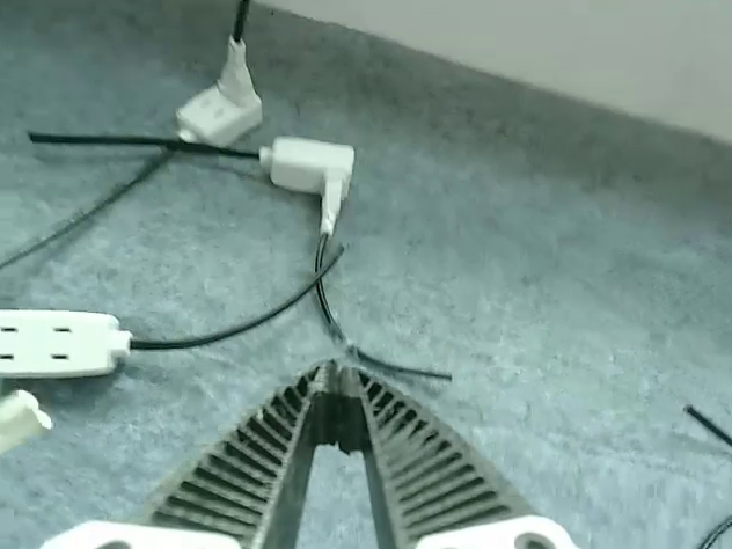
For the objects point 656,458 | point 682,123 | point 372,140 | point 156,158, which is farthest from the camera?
point 682,123

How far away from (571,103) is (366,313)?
27.1 cm

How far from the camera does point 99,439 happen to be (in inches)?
9.33

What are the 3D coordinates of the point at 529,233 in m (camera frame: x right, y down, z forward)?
(0.109, -0.027, 0.346)

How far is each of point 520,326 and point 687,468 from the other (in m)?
0.114

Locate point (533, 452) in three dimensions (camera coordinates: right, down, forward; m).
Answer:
(0.086, 0.092, 0.268)

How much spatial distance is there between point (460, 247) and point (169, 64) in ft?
0.780

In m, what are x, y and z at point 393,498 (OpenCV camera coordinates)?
(0.004, 0.037, 0.086)

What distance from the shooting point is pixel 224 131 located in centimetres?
32.8

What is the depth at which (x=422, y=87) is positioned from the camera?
40.4 cm

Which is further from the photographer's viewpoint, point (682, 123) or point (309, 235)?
point (682, 123)

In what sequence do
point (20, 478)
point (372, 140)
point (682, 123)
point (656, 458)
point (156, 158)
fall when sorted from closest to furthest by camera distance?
1. point (20, 478)
2. point (656, 458)
3. point (156, 158)
4. point (372, 140)
5. point (682, 123)

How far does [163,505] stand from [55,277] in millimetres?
236

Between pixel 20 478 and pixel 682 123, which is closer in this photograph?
pixel 20 478

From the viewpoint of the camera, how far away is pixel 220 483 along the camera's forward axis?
0.275ft

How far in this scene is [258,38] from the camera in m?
0.397

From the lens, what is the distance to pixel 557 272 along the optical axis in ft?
1.094

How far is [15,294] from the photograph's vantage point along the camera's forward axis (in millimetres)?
264

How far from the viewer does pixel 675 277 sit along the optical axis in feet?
1.145

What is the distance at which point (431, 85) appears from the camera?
407mm

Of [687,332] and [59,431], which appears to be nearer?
[59,431]

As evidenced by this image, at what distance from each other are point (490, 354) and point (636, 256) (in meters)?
0.141
